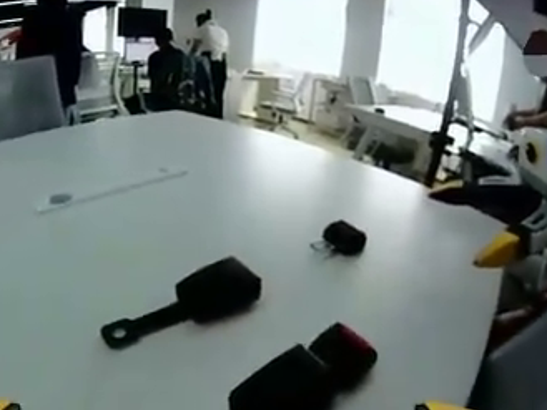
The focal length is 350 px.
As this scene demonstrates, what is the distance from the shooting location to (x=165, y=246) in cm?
41.8

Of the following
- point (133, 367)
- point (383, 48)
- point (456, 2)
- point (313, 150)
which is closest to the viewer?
point (133, 367)

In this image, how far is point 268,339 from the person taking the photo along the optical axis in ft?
0.993

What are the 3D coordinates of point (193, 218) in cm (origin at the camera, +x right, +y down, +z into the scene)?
(-11.4, 1.9, 49.7)

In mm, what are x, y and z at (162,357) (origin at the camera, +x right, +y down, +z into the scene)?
(-90, 127, 261)

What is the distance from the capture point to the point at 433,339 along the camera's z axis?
328 millimetres

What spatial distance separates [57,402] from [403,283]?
395 mm

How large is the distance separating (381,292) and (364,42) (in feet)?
16.382

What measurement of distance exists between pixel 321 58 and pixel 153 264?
17.101 feet

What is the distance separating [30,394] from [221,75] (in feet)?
13.044

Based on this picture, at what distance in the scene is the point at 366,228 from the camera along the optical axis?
54.6 centimetres

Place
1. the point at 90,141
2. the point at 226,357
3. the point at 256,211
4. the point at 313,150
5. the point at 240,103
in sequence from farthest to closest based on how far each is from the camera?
the point at 240,103 → the point at 313,150 → the point at 90,141 → the point at 256,211 → the point at 226,357

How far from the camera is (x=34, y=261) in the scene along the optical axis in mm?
344

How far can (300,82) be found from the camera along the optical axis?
5.040m

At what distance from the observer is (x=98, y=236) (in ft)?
1.368

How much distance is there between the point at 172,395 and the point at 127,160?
0.588 m

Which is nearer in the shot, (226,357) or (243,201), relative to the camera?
(226,357)

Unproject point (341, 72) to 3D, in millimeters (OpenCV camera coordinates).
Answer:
(1051, -1954, 4888)

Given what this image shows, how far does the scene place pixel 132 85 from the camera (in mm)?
3640

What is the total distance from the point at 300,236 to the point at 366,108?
81.00 inches

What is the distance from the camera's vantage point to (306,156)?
882mm

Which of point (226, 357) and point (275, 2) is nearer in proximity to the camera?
point (226, 357)

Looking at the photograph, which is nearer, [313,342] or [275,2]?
[313,342]
